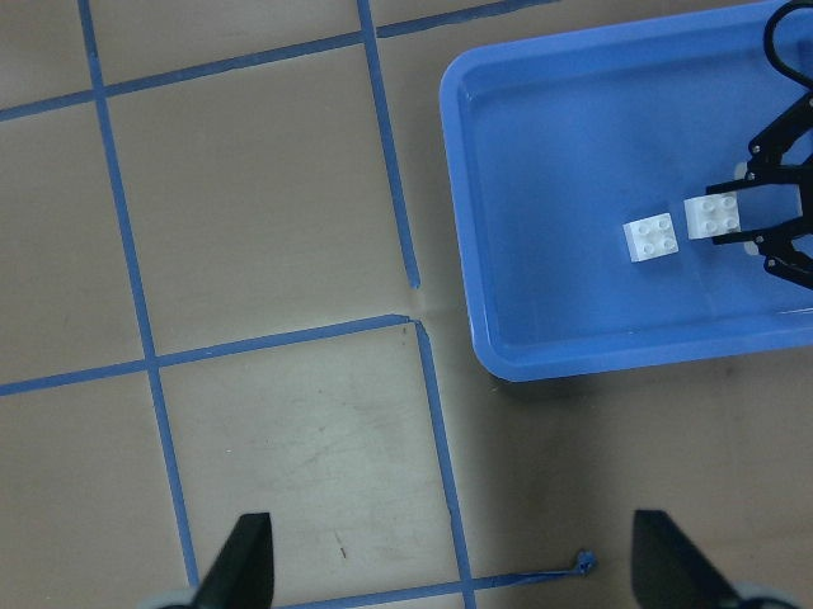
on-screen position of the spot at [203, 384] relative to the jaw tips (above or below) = above
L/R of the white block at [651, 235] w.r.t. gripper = right
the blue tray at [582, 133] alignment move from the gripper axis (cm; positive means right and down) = [+13.1, -16.6]
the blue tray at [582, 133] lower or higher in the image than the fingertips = higher
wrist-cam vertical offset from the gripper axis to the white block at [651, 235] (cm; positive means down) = -8.1
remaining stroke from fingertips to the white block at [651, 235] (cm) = 31.8
